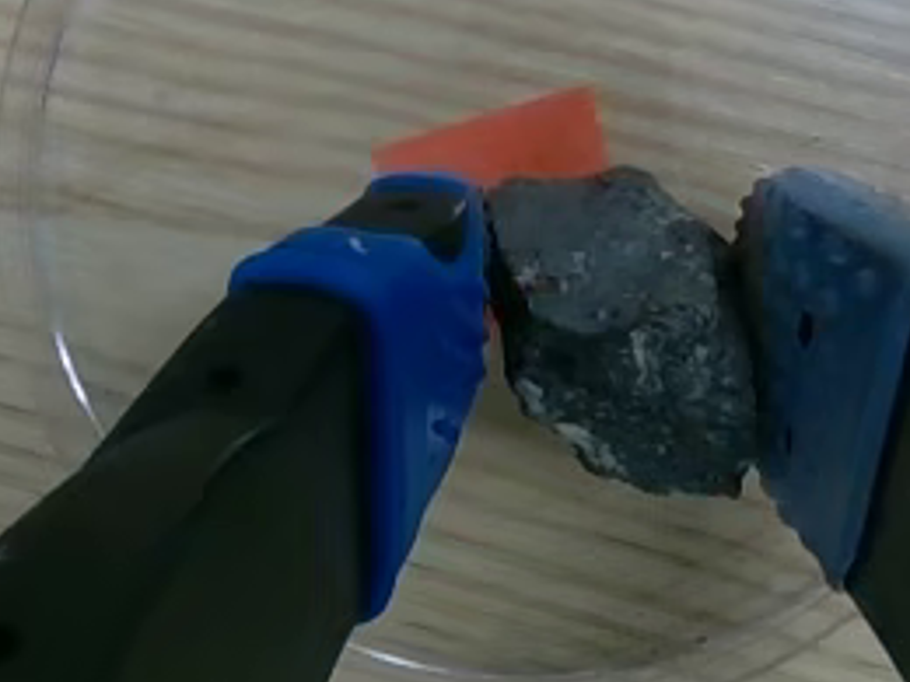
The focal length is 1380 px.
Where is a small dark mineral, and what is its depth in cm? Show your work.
Location: (610, 281)
Opposite edges: (606, 173), (639, 486)
Span in the image = √((639 − 606)² + (486 − 173)²) = 315 px
Actual span ≈ 3.2 cm
Depth = focal length × actual span ÷ span in the image = 1380 × 3.2 ÷ 315 = 14.0 cm
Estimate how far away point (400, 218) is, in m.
0.129
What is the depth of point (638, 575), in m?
0.136
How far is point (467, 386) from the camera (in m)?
0.137
